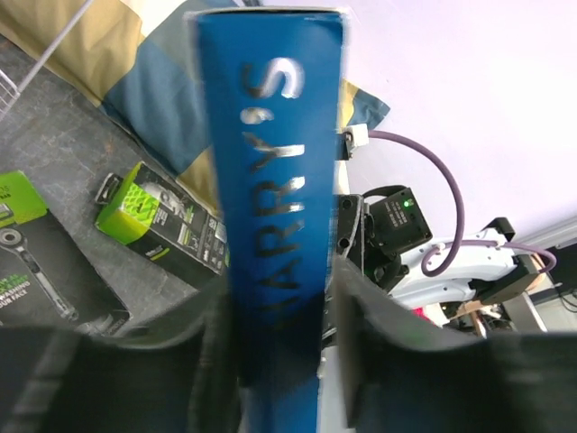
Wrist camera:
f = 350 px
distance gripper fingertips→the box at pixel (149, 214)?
353 millimeters
